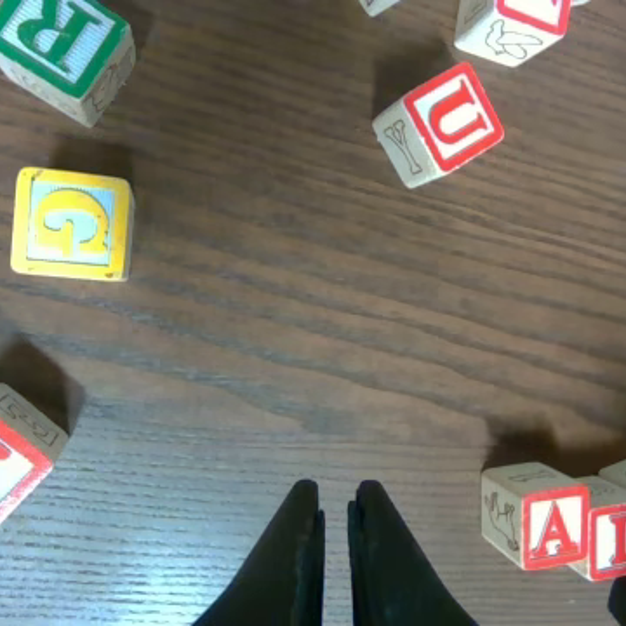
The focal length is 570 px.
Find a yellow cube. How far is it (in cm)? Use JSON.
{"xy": [73, 207], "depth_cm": 16.1}
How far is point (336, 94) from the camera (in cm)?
21.2
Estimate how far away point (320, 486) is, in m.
0.22
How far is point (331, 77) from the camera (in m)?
0.21
